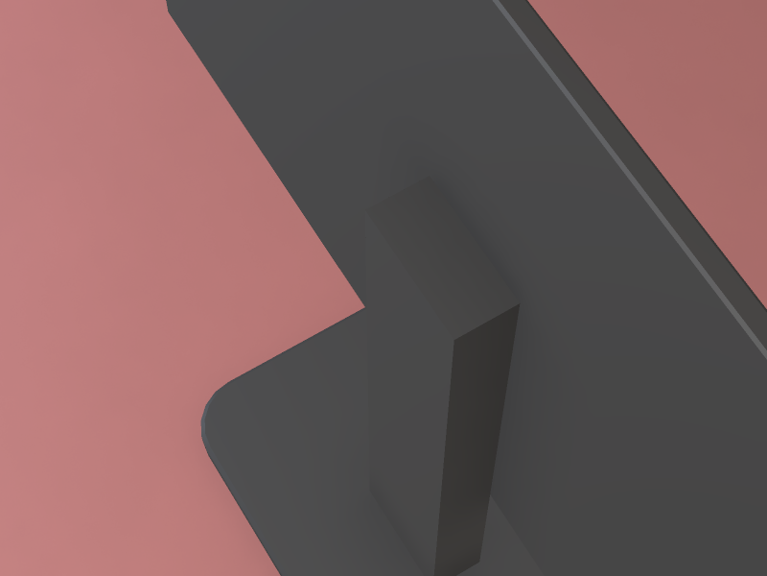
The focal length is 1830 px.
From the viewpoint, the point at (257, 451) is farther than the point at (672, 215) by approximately three hundred ninety-seven millimetres.
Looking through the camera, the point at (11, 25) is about nine hundred sixty-nine millimetres away.
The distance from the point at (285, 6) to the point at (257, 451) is two hundred fifty-six millimetres.
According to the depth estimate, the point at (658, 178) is four hundred fifty-nine millimetres from the camera.
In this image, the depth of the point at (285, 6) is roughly six hundred seventy-one millimetres.
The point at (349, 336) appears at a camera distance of eight hundred seventy-eight millimetres.
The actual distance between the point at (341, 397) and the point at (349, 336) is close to thirty-two millimetres.
